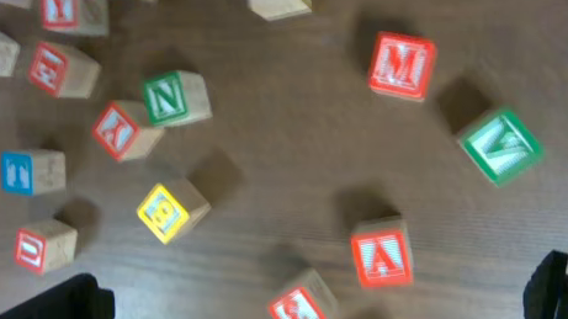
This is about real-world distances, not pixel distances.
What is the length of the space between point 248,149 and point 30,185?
17.4 cm

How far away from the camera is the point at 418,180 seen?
0.812ft

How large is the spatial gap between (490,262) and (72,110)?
12.91 inches

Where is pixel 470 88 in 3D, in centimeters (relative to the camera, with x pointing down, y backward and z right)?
(-4.2, -23.2, 11.0)

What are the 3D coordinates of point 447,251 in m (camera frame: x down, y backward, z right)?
(0.058, -0.247, 0.103)

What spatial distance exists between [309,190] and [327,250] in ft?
0.140

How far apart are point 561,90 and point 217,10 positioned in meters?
0.221

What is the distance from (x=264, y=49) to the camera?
0.270 metres

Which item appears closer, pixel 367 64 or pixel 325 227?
pixel 367 64

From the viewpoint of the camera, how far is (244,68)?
27.6 cm

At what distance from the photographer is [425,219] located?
249 mm

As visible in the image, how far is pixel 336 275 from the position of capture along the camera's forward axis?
10.70 inches

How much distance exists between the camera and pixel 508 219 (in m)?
0.233

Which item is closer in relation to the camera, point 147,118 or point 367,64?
point 367,64

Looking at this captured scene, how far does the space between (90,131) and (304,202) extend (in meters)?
0.184

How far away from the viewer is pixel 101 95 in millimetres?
318

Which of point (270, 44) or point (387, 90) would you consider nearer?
point (387, 90)

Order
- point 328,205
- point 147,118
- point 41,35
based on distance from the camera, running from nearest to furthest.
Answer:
point 328,205
point 147,118
point 41,35

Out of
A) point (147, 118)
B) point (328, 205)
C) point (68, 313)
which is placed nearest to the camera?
point (68, 313)

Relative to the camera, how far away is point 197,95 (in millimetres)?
274

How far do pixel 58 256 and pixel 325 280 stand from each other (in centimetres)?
21.9

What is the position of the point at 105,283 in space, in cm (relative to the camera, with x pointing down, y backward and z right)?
(10.4, -33.8, -14.8)

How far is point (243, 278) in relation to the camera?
0.970 ft
